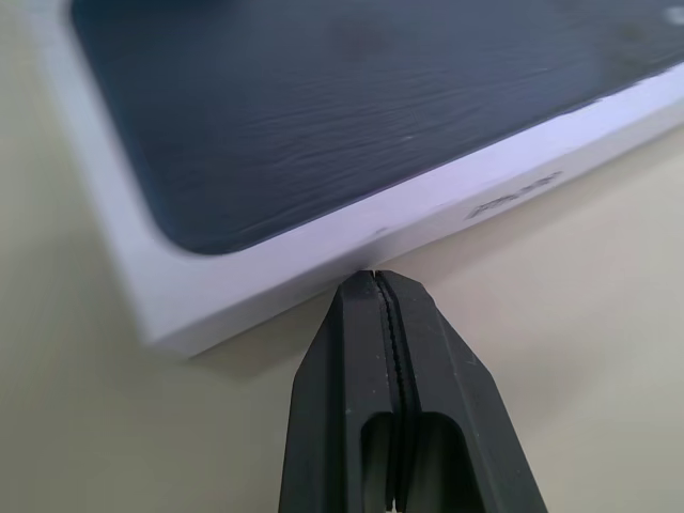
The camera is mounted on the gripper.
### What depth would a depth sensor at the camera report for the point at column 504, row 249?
Roughly 119 mm from the viewpoint.

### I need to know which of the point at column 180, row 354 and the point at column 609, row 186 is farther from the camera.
That's the point at column 609, row 186.

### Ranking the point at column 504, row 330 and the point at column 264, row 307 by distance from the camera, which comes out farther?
The point at column 504, row 330, I'd say.

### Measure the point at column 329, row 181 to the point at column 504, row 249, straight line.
roughly 59 mm

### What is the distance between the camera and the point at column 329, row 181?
Looks like 89 mm.

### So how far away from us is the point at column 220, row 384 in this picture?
Depth: 94 mm.

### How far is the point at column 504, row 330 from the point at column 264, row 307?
About 64 mm, straight-line.

